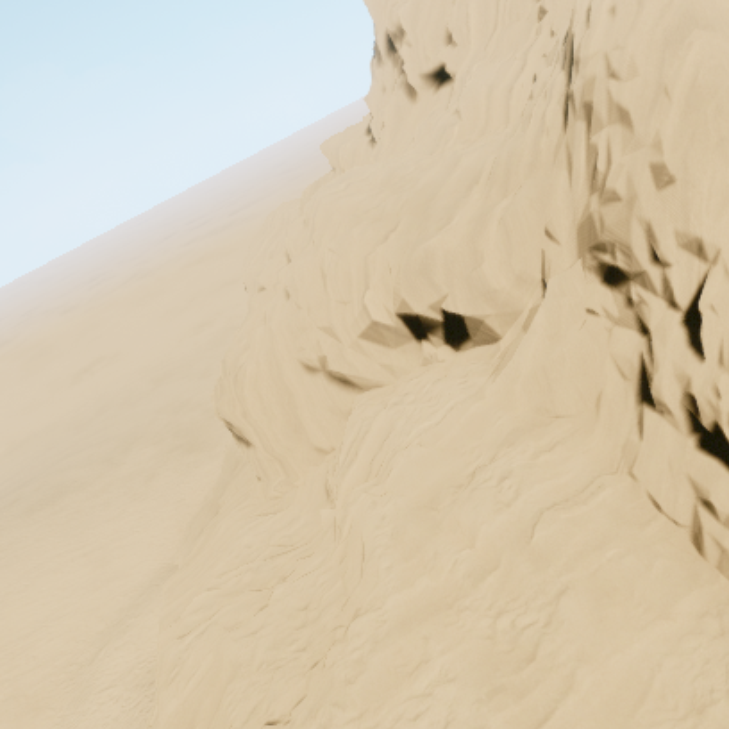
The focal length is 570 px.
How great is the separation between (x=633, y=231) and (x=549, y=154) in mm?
4285

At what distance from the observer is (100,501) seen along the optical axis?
51.4 m

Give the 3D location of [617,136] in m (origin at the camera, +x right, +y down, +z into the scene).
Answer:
(6.38, -5.69, 13.98)

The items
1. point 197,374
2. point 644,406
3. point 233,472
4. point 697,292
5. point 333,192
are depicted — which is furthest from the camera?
point 197,374

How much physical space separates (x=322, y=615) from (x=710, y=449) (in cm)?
1064

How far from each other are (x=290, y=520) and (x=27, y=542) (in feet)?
119

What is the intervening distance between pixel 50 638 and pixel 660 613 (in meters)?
38.3

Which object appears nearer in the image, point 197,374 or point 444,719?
point 444,719

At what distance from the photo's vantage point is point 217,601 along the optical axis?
1847cm

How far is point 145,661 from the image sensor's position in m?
33.4

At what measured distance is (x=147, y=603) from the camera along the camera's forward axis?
37517mm

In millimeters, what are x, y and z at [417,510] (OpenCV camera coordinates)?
(1510, 4026, 15506)

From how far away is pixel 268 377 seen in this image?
2346 centimetres

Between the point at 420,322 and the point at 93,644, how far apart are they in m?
31.2

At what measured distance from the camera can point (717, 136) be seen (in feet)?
40.0

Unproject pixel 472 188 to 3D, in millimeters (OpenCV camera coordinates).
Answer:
(3487, -5519, 17998)

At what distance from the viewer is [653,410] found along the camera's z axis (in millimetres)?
14292

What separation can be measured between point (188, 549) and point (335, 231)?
2664cm

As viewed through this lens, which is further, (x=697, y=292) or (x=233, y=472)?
(x=233, y=472)

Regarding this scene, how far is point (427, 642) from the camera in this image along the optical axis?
12.7 m

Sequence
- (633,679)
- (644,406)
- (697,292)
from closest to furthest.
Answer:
(633,679), (697,292), (644,406)

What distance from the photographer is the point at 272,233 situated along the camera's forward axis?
2116 inches

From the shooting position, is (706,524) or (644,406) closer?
(706,524)
